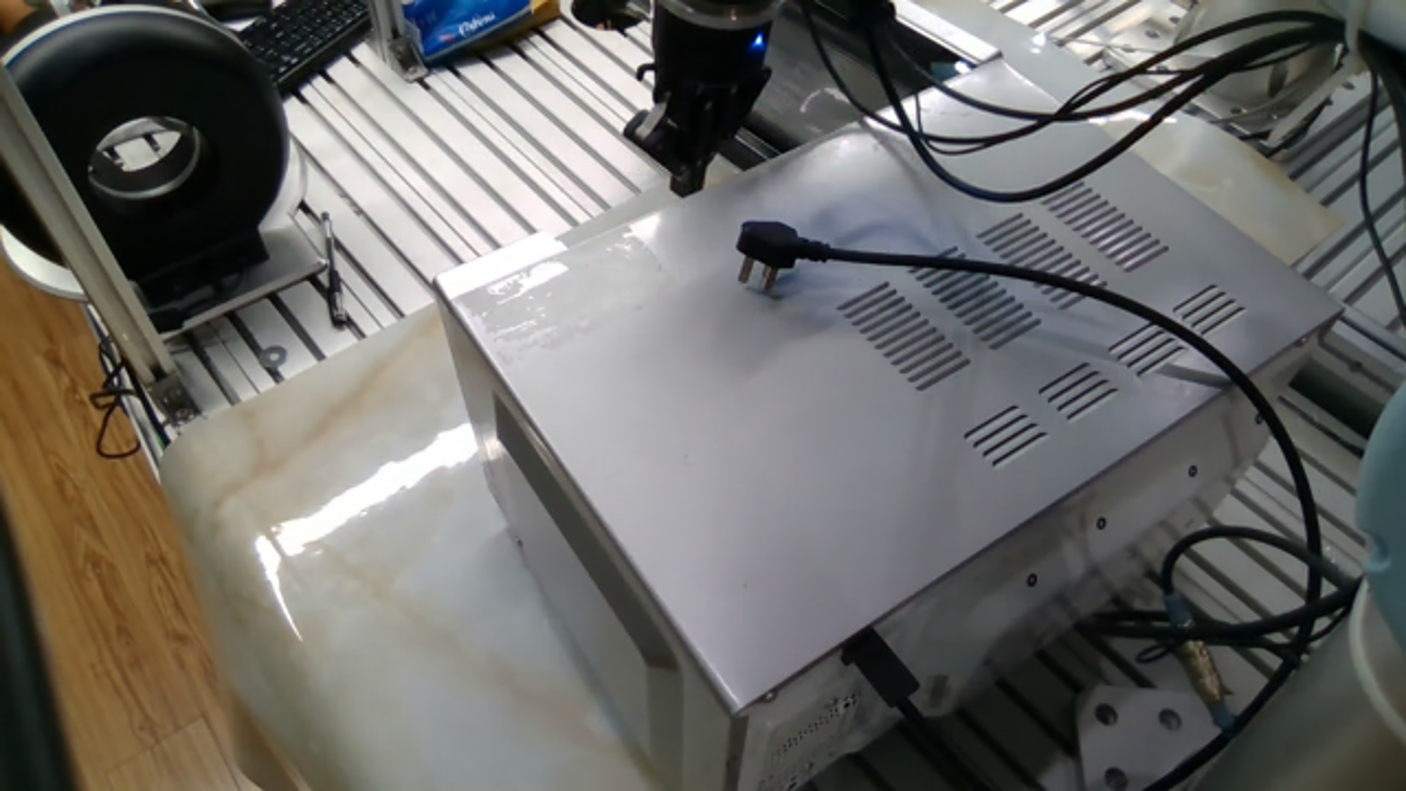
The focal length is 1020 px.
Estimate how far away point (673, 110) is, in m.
0.655
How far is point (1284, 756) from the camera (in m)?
0.348
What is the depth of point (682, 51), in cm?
62.1
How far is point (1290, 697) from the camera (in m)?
0.346
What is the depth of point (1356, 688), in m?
0.308
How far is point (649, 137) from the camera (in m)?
0.653
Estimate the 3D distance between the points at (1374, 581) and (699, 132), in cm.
49.7
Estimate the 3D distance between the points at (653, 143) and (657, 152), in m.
0.013
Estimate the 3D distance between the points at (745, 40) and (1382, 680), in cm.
46.9
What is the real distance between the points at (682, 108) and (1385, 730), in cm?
50.7
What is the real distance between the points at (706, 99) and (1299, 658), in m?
0.467
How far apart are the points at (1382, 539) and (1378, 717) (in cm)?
7.9
